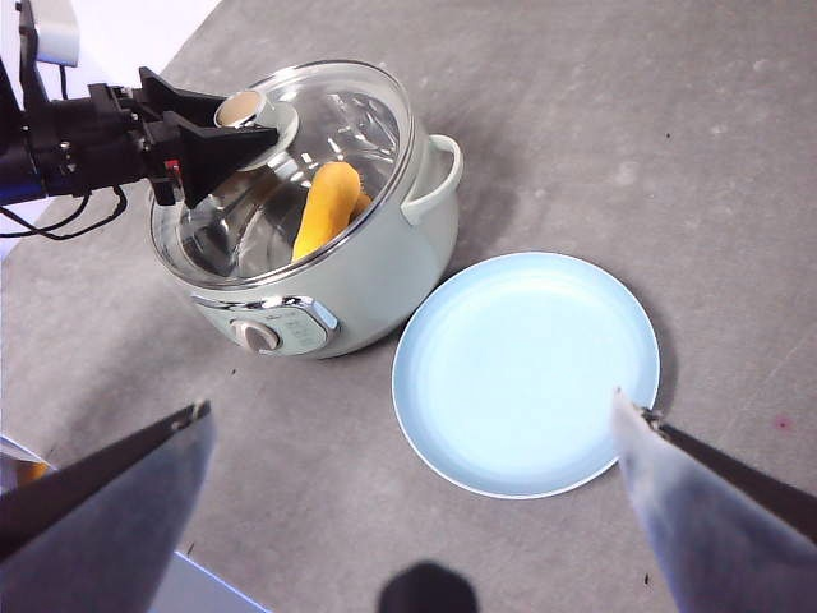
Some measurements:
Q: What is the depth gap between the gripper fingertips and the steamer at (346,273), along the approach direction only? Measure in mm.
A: 283
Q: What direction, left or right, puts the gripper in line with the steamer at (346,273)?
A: left
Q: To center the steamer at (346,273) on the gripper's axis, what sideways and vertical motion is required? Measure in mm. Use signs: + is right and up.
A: (-52, -58)
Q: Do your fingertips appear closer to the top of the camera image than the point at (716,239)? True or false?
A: false
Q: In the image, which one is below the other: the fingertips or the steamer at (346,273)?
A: the fingertips
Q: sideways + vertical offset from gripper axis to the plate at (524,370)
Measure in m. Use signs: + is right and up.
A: (+0.082, -0.136)
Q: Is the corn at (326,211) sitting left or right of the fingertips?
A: left
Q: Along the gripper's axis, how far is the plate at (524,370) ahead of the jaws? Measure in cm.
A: 28.0
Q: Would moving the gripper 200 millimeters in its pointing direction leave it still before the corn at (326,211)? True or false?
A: true
